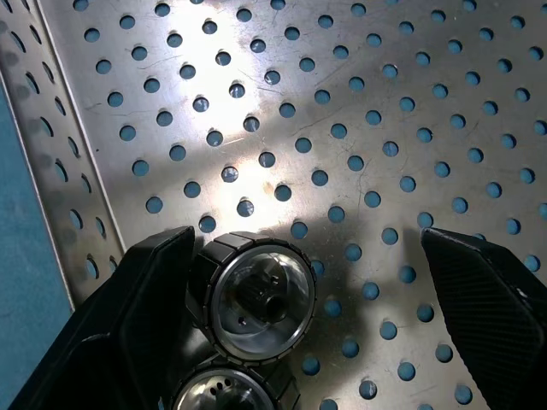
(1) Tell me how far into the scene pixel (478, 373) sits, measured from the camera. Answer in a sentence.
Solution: The range from the camera to pixel (478, 373) is 7.4 cm.
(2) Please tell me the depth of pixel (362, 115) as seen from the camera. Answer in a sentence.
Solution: Seen from the camera, pixel (362, 115) lies at a depth of 12.7 cm.
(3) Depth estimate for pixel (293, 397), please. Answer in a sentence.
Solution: The camera is separated from pixel (293, 397) by 10.4 cm.
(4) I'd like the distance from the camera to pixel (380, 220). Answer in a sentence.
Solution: In camera coordinates, pixel (380, 220) has a depth of 12.1 cm.
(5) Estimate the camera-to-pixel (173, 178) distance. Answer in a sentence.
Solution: Looking through the camera, pixel (173, 178) is about 11.9 cm away.
